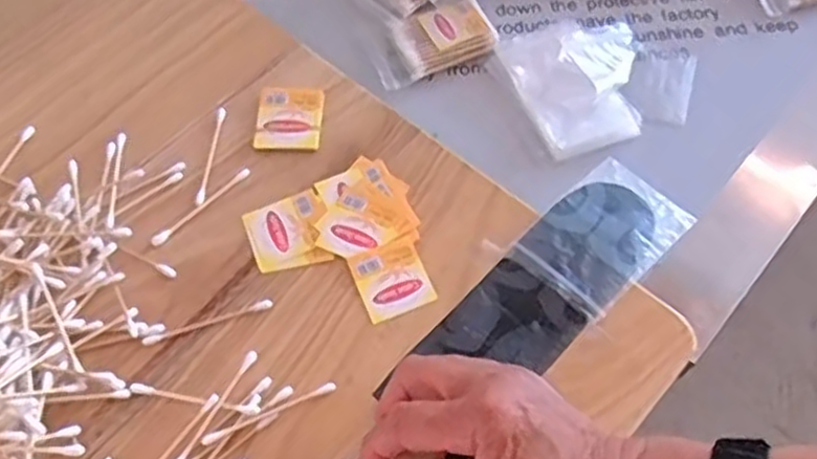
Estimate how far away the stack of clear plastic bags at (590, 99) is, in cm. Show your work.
Edges: (522, 108), (694, 56)
True size ≈ 13.2 cm
Apparent size = √((694 - 522)² + (108 - 56)²) = 180 px
Focal length ≈ 770 px
Depth = focal length · true size / apparent size = 770 · 13.2 / 180 = 56.5 cm
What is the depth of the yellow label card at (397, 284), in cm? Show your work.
Edges: (358, 293), (424, 267)
True size ≈ 4.1 cm
Apparent size = √((424 - 358)² + (293 - 267)²) = 71 px
Depth = focal length · true size / apparent size = 770 · 4.1 / 71 = 44.5 cm
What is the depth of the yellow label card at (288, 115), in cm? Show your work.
Edges: (256, 117), (323, 117)
True size ≈ 4.2 cm
Apparent size = 323 - 256 = 67 px
Depth = focal length · true size / apparent size = 770 · 4.2 / 67 = 48.3 cm
